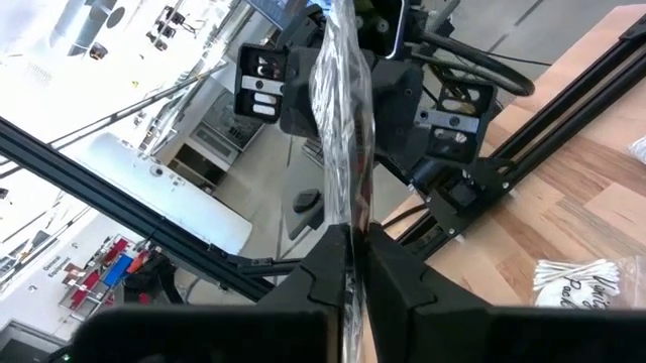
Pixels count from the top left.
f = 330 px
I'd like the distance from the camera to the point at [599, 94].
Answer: The point at [599, 94] is at a depth of 46.6 cm.
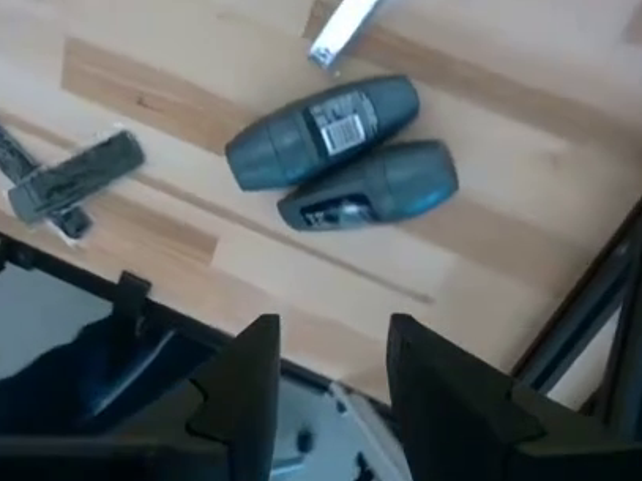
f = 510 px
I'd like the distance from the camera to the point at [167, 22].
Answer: The point at [167, 22] is at a depth of 30.9 cm.
